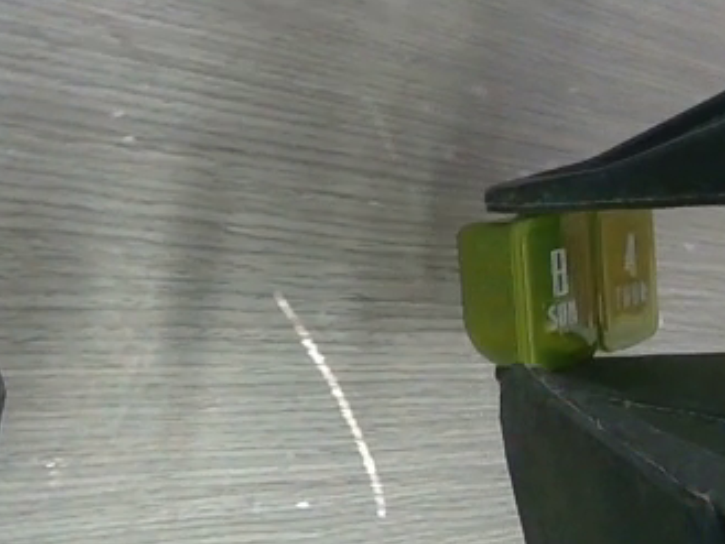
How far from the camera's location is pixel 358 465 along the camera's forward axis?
0.26 meters

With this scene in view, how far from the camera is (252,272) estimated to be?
8.93 inches

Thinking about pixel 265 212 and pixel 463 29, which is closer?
pixel 265 212

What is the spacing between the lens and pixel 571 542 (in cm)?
12.1

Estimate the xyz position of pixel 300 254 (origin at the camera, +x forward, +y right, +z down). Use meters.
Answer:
(0.236, -0.017, -0.005)

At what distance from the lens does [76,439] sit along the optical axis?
0.20 metres

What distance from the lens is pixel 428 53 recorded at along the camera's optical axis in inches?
10.19

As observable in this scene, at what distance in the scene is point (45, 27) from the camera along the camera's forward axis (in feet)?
0.61

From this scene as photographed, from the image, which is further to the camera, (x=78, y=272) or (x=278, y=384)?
(x=278, y=384)

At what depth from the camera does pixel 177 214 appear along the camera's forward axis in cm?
21.1

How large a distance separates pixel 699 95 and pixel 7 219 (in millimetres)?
269

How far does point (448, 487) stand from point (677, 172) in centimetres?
13.5

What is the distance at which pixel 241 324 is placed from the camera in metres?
0.23

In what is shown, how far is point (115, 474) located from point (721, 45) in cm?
28.4

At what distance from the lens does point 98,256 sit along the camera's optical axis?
19.9 centimetres

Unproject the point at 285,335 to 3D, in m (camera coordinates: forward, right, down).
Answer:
(0.235, -0.021, 0.017)

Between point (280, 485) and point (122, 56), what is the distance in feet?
0.40

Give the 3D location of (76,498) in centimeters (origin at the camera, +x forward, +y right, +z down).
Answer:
(20.0, -6.9, 5.5)

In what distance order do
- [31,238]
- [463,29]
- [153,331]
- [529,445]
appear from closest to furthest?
[529,445], [31,238], [153,331], [463,29]

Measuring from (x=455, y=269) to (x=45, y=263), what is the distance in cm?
13.0

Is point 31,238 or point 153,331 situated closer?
point 31,238

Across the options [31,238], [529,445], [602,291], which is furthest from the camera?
[602,291]

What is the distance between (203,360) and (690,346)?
22.0cm
